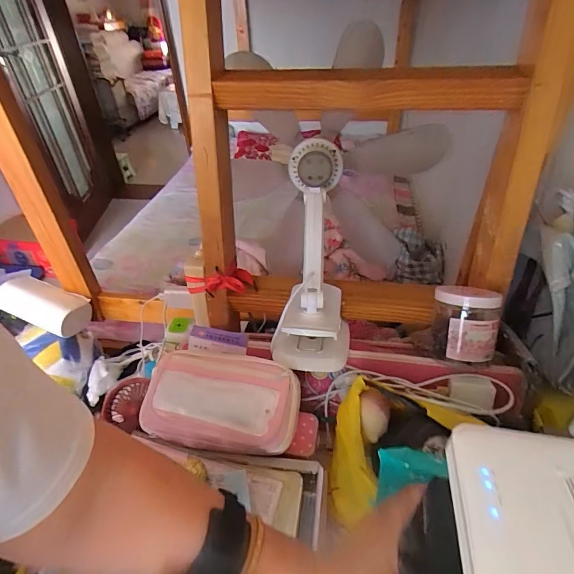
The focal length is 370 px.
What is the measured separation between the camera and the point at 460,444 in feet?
0.93

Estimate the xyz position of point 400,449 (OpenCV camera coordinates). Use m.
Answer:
(0.122, 0.175, 0.393)

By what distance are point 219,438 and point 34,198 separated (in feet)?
2.09

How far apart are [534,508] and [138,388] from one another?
49.8 cm

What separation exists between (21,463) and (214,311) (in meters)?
0.43

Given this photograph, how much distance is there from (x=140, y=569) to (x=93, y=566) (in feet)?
0.10

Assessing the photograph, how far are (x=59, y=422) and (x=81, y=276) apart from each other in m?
0.75

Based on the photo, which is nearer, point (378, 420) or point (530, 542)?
point (530, 542)

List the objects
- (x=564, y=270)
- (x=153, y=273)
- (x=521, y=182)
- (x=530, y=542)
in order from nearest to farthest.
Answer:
(x=530, y=542) < (x=564, y=270) < (x=521, y=182) < (x=153, y=273)

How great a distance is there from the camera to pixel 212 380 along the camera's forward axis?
19.02 inches

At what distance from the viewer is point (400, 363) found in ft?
1.73

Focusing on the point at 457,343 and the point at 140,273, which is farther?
the point at 140,273

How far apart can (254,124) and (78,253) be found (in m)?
1.80

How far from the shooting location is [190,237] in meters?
1.64

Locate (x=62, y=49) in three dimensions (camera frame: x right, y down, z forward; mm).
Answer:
(-1265, -1341, 2067)

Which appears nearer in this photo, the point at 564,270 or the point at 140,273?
the point at 564,270

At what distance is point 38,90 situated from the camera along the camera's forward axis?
6.572 ft

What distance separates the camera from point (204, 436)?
461 millimetres

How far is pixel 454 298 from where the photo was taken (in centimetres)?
47.9

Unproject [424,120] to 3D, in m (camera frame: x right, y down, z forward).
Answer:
(0.218, -0.264, 0.580)

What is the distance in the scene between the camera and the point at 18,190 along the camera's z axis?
0.74 m

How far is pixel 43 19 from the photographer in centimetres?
191.4

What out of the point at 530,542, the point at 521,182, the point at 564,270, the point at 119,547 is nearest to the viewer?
the point at 530,542
